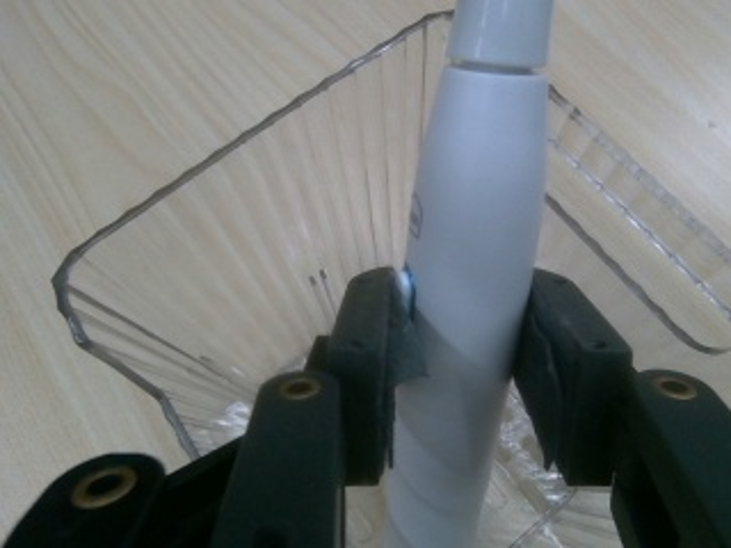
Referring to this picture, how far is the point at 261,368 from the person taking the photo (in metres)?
0.188

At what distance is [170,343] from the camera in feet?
0.635

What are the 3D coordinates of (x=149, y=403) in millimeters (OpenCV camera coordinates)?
(-77, 46, 186)

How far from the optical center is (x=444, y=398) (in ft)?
0.302

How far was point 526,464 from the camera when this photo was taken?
0.169 m

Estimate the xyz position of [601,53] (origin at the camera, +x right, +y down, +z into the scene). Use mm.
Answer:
(122, -114, 244)

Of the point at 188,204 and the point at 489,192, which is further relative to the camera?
the point at 188,204

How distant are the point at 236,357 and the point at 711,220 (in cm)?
20.8

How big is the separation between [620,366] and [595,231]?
15.2cm

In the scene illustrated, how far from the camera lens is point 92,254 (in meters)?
0.209

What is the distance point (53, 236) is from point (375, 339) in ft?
0.625

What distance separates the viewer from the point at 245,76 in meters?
0.244

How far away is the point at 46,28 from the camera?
260 millimetres

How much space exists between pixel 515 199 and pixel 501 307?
1.9 cm

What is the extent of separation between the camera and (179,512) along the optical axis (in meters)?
0.064

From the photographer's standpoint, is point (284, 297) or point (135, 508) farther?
point (284, 297)

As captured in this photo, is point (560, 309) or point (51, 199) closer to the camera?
point (560, 309)

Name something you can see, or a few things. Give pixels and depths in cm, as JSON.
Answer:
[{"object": "holder", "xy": [211, 263], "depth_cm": 20.6}]
